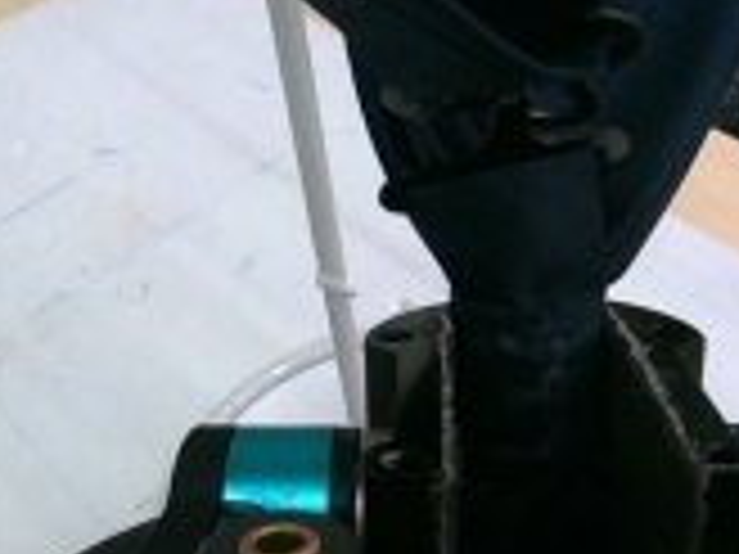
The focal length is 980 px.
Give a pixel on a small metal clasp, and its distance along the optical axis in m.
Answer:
(493, 132), 0.083 m

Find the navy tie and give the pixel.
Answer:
[529, 20]

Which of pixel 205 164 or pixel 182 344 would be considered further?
pixel 205 164

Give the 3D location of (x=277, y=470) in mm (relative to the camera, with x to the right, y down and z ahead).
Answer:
(-8, 16, 81)

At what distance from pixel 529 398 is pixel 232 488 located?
28mm

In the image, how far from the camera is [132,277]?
0.346 m

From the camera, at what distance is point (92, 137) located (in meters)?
0.406

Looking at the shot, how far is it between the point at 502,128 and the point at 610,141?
11 millimetres

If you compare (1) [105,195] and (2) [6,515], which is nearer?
(2) [6,515]

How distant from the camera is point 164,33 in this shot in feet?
1.495

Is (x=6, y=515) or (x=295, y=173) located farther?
(x=295, y=173)

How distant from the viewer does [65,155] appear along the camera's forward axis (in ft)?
1.312

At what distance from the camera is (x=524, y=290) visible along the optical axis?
0.087 metres

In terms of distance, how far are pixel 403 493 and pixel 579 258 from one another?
0.027 m

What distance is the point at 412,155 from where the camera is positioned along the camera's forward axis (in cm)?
8.6

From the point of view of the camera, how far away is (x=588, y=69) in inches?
3.26

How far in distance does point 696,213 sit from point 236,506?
0.320m

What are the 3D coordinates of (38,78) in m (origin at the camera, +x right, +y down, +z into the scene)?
(-0.143, -0.085, 0.440)

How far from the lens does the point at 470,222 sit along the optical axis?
0.085 meters
